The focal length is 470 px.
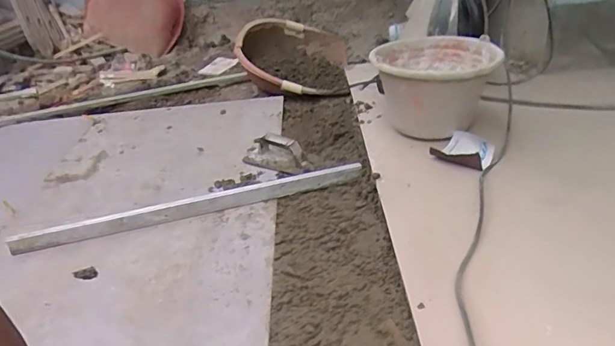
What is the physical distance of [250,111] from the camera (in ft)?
4.54

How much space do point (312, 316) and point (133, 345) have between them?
26.8 centimetres

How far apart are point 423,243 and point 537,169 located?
0.28m

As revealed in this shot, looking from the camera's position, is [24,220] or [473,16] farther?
[473,16]

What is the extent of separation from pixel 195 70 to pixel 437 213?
1.43 meters

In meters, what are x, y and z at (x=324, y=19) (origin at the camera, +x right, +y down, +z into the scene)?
(0.083, -0.766, 2.332)

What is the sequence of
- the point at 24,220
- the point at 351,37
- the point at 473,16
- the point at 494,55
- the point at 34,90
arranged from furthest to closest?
the point at 351,37, the point at 34,90, the point at 473,16, the point at 24,220, the point at 494,55

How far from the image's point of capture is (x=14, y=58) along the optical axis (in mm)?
1631

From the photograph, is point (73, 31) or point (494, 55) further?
point (73, 31)

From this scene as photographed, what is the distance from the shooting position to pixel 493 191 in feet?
2.48

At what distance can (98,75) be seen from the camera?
1720mm

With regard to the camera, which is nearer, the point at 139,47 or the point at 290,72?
the point at 290,72

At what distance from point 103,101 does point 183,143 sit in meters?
0.52

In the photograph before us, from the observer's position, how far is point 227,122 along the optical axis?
1348mm

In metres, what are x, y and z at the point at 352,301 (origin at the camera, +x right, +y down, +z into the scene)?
(0.071, 0.201, 0.728)

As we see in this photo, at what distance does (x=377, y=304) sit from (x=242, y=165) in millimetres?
505

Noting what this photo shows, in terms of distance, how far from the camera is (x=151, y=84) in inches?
63.89

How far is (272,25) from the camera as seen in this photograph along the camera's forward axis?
1735 millimetres

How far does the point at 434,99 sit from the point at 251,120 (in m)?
0.60

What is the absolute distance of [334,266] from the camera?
79.6 cm

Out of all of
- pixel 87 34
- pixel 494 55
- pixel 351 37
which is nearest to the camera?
pixel 494 55

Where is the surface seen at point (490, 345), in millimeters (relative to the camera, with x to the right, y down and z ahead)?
(203, 190, 517)

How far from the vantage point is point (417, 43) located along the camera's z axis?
1.01 meters
